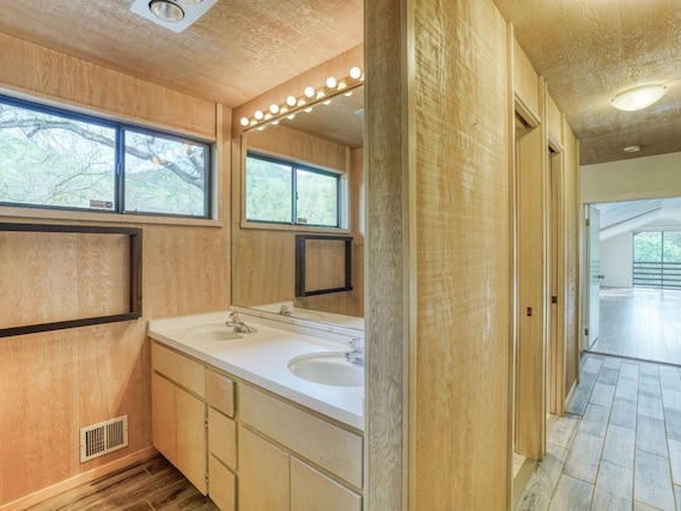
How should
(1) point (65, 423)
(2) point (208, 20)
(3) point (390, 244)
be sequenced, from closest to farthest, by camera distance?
(3) point (390, 244) → (2) point (208, 20) → (1) point (65, 423)

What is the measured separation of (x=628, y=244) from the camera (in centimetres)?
1130

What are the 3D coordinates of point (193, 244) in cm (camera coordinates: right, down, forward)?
(-105, -8, 250)

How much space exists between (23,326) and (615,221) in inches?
442

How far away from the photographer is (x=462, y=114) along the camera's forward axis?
1.21 m

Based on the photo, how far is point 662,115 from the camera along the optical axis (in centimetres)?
275

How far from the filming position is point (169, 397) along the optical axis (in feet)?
6.91

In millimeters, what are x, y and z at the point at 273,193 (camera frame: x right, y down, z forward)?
(-479, -444, 2494)

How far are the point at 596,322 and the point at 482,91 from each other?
4.83 meters

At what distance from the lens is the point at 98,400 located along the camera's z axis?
2.11 m

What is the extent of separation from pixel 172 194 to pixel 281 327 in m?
1.21

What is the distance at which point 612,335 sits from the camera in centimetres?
524

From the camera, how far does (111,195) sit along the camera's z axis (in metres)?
2.16

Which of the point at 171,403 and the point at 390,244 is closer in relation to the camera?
the point at 390,244

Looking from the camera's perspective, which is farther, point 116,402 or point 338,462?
point 116,402

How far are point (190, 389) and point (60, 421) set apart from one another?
0.79 m

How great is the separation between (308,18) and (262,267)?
5.11ft

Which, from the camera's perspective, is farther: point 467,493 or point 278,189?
point 278,189

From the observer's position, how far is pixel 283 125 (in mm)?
2414

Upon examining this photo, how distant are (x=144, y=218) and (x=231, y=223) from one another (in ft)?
2.05

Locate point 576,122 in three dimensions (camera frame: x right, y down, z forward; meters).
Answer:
(1.96, -1.11, 2.92)

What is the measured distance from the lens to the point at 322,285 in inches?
85.3

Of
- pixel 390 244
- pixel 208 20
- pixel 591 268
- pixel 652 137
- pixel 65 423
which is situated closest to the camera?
pixel 390 244
